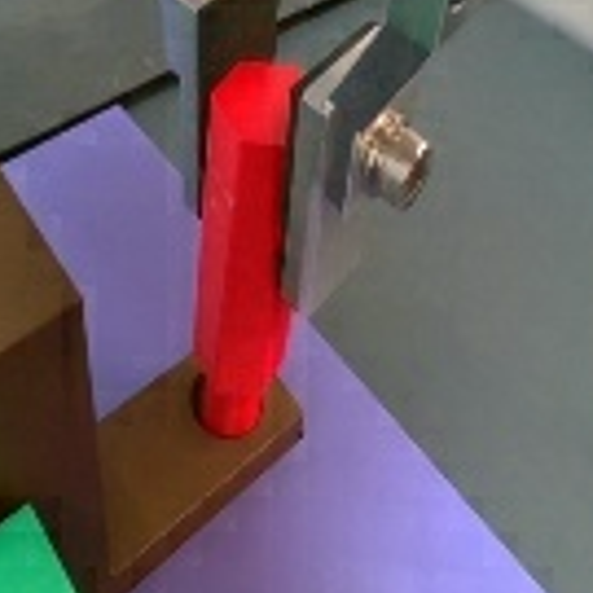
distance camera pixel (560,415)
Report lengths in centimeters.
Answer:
Roughly 27.9cm.
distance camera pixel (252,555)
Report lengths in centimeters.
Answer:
Roughly 16.9cm.
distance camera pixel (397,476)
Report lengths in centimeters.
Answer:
Roughly 18.7cm.
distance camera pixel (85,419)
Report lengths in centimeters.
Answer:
Roughly 11.9cm.
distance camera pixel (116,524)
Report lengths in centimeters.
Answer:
Roughly 15.7cm.
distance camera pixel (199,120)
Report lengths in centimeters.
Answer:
Roughly 14.4cm.
